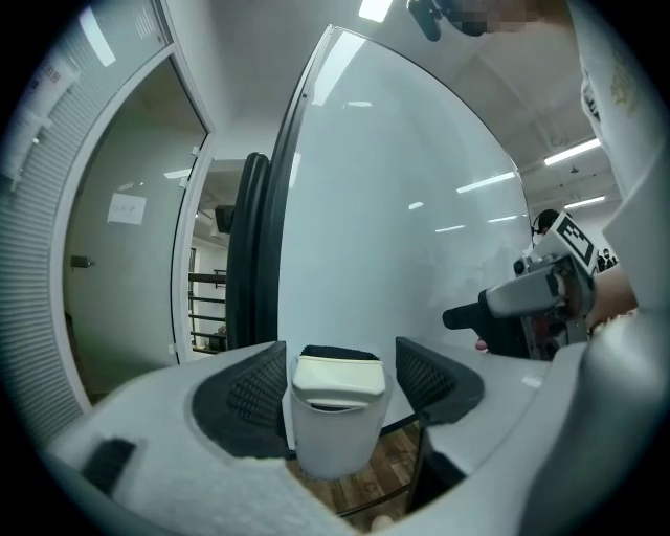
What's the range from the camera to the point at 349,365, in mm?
84 mm
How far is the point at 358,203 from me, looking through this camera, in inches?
5.9 in
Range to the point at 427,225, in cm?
18.1 cm
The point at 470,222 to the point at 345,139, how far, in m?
0.240 m
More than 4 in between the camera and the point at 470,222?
yep
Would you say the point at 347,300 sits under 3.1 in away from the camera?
nope
